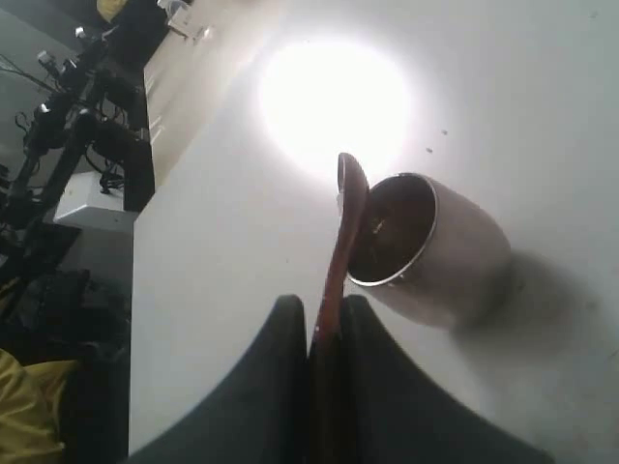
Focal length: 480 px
Question: Check whether pixel (112, 210) lies at a greater depth than pixel (279, 382). Reply YES or NO.
Answer: YES

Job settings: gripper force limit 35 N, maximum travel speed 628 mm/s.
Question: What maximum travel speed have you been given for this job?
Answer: 628 mm/s

Question: depth from camera for pixel (611, 100)
Answer in centimetres.
Answer: 27.0 centimetres

Question: If I'm looking through this camera, how far away is the cup at pixel (426, 246)? Answer in centimetres.
Answer: 21.9 centimetres

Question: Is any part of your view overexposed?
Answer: Yes, there is a bright, washed-out patch of glare on the white surface.

Question: Does the camera see pixel (454, 345) at a greater distance than pixel (40, 101)? Reply YES or NO.
Answer: NO

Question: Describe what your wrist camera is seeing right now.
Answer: A brownish-grey cup lies on its side on a white surface, with a long reddish-brown object and dark gripper fingers in front of it and dark, cluttered equipment off to the left.

